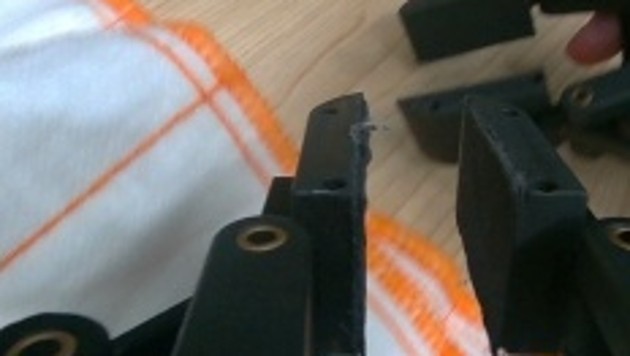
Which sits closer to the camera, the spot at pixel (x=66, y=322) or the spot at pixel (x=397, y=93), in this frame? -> It's the spot at pixel (x=66, y=322).
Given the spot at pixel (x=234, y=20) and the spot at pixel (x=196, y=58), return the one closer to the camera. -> The spot at pixel (x=196, y=58) is nearer.
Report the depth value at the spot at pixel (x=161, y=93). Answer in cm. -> I'd estimate 12.6 centimeters.
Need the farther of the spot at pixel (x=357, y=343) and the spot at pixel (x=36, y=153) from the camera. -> It's the spot at pixel (x=36, y=153).
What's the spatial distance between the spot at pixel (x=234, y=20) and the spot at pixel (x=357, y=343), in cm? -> About 13.8 centimeters.
